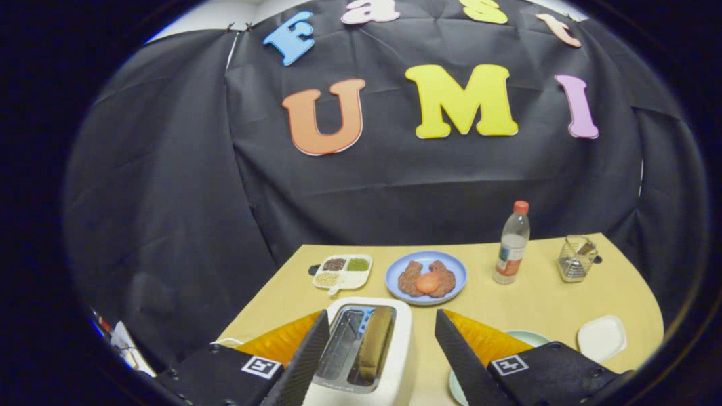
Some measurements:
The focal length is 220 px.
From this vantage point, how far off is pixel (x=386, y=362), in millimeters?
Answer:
Pixel (x=386, y=362) sits about 166 millimeters away.
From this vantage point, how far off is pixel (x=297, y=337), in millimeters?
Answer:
Pixel (x=297, y=337) sits about 97 millimeters away.
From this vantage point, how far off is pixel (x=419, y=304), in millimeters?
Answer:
Pixel (x=419, y=304) sits about 423 millimeters away.
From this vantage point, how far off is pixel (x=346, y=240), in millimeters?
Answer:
Pixel (x=346, y=240) sits about 893 millimeters away.
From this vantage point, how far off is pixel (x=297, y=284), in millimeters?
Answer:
Pixel (x=297, y=284) sits about 595 millimeters away.
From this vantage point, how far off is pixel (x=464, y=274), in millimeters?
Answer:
Pixel (x=464, y=274) sits about 472 millimeters away.
